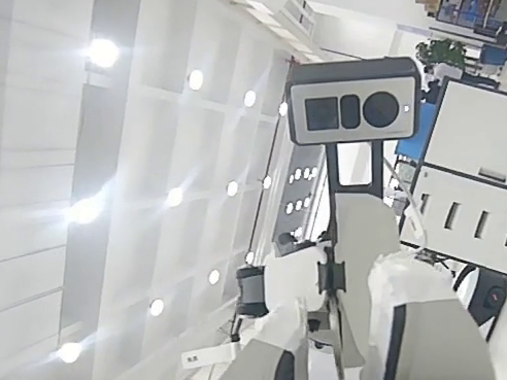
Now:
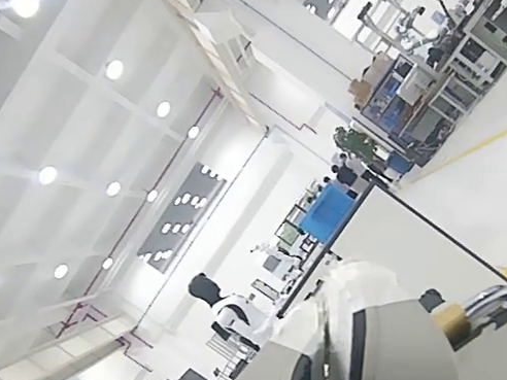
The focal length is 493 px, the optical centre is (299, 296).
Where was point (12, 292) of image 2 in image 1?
[183, 307]
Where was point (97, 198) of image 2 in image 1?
[222, 202]
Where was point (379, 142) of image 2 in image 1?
[466, 42]
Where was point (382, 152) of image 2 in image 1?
[473, 51]
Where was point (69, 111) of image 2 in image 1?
[171, 132]
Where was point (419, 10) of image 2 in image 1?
out of view
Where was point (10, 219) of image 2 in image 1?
[157, 244]
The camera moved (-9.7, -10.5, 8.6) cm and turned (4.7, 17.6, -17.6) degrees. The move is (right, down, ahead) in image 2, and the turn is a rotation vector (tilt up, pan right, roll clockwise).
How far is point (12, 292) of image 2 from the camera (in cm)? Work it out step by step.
In image 1: (183, 307)
Lens distortion: too large to triangulate
Depth by eye ≈ 521.2 cm
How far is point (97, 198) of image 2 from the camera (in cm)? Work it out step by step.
In image 1: (222, 202)
Lens distortion: small
Corrected for the turn = (222, 202) rotated by (-4.7, -17.6, 17.6) degrees = (88, 192)
Disparity in x = 88 - 97 = -9 px, too small to triangulate
Depth by eye ≈ 553.8 cm
